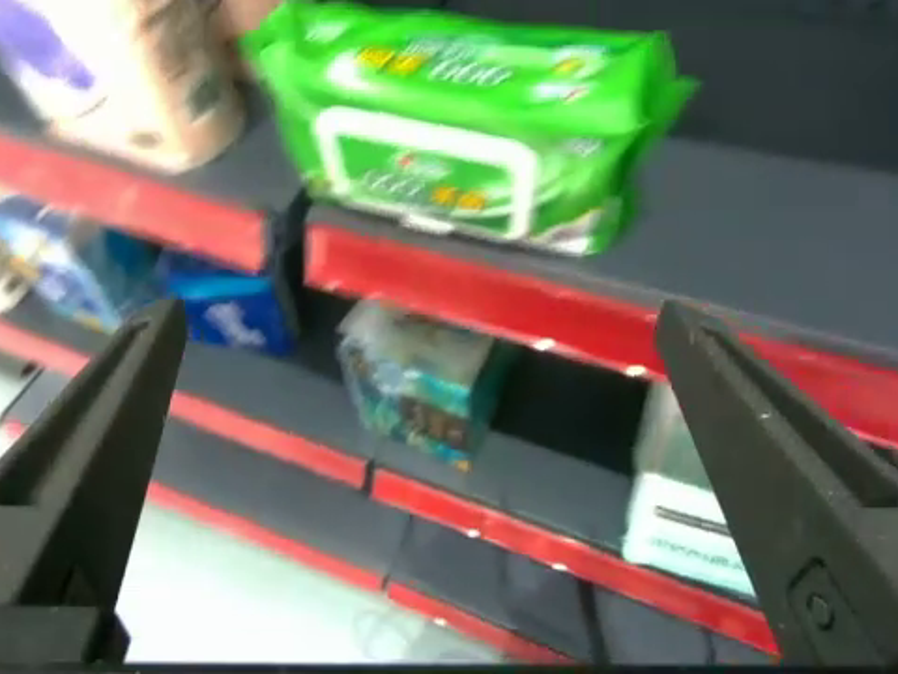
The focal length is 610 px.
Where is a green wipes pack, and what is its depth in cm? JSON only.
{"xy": [464, 122], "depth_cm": 28.2}
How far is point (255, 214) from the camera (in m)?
0.406
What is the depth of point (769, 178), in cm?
35.8
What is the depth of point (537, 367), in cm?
76.7
